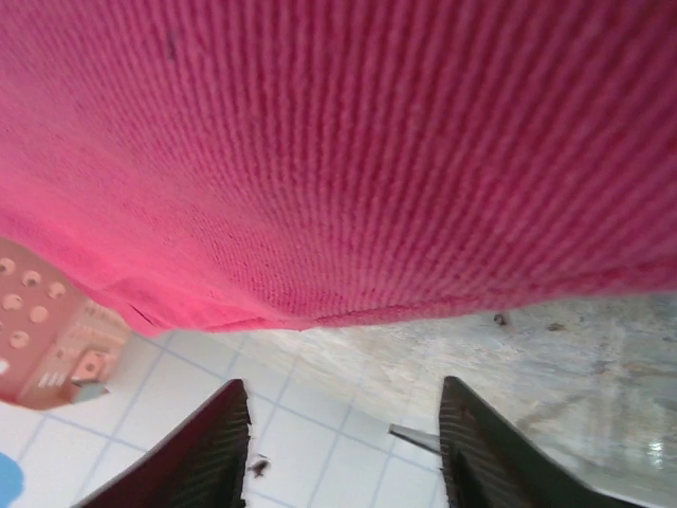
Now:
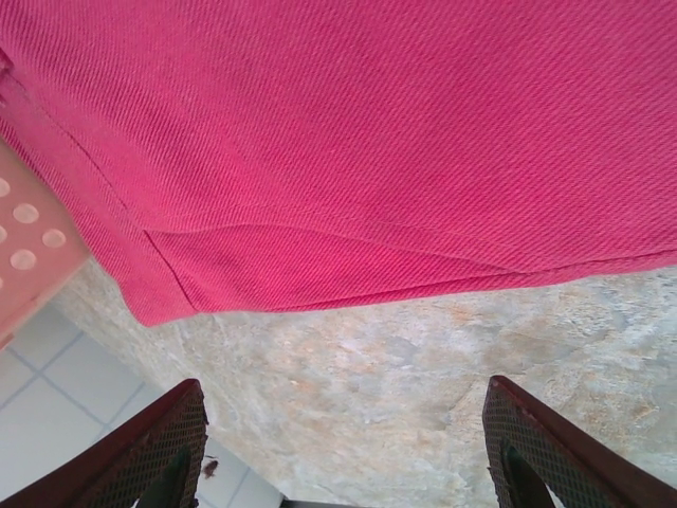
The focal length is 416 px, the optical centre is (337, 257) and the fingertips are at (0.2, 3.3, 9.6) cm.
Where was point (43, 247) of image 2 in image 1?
[51, 299]
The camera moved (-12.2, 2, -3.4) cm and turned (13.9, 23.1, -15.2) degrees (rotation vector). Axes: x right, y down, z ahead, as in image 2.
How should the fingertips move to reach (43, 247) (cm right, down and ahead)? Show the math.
Same point in image 1: (51, 299)
Lens distortion: small
Without the rotation = (51, 299) rotated by (-13.9, -23.1, 15.2) degrees = (-363, 302)
Disparity in x = -363 - 43 = -406 px
Pixels from centre = -363 - 337 = -700 px
Depth = (focal length * move right - pixels from centre * move ahead) / disparity = (416 * (-12.2) - (-700) * (-3.4)) / (-406) = (-5075.2 - 2380) / (-406) = -7455.2 / (-406) = 18.4 cm
Right of the camera: about -13.2 cm
Down from the camera: about -0.5 cm
Offset = (right, down, depth) - fingertips = (-13.2, -0.5, 18.4) - (0.2, 3.3, 9.6) = (-13.4, -3.8, 8.8) cm
Would closing now pinch that exact spot? no
